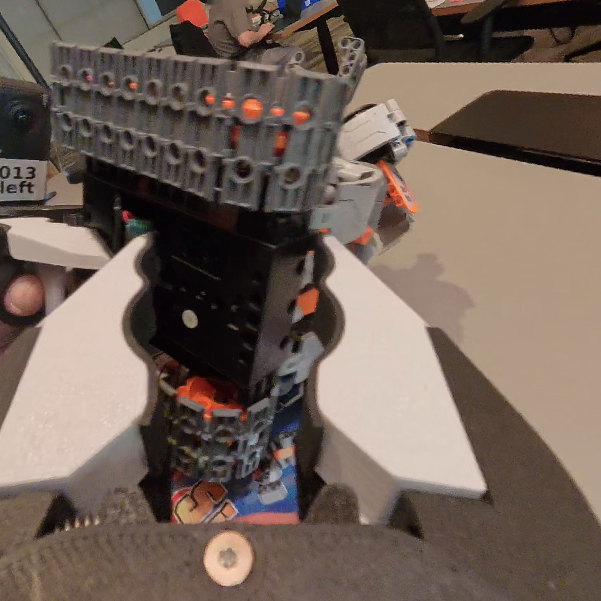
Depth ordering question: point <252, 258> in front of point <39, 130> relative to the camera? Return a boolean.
True

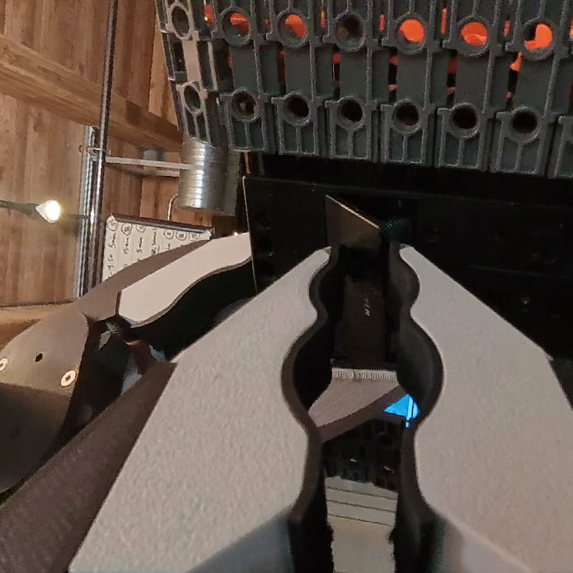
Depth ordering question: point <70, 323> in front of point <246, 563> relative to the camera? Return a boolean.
False

